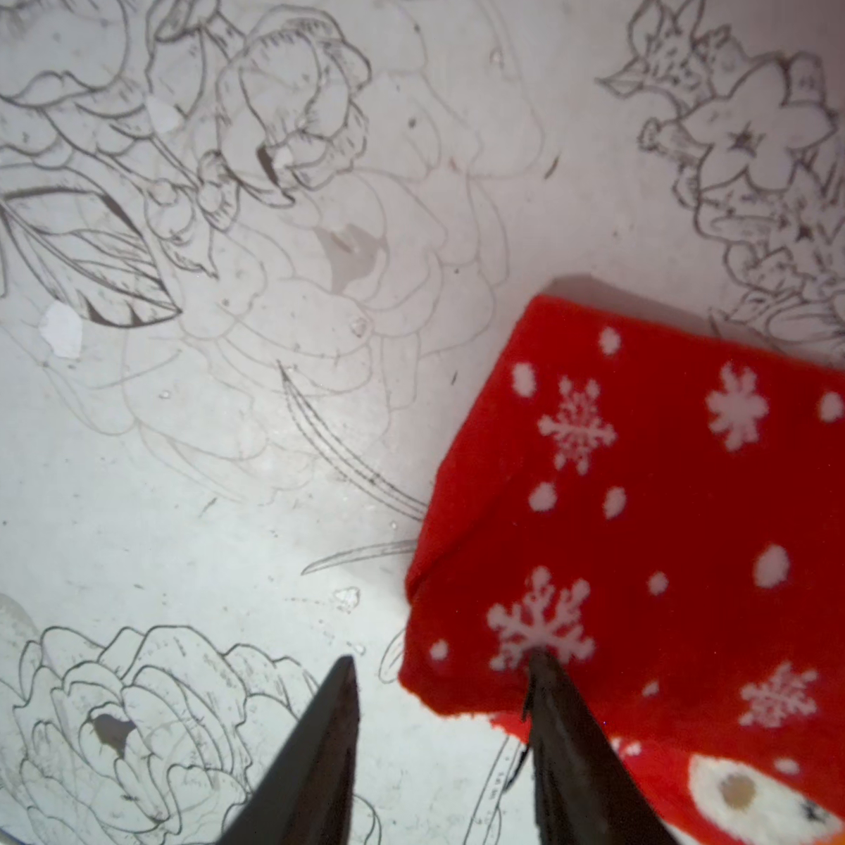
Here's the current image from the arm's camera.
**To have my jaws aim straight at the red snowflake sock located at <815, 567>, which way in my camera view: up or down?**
up

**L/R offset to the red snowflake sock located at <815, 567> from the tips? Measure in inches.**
right: 2.6 inches

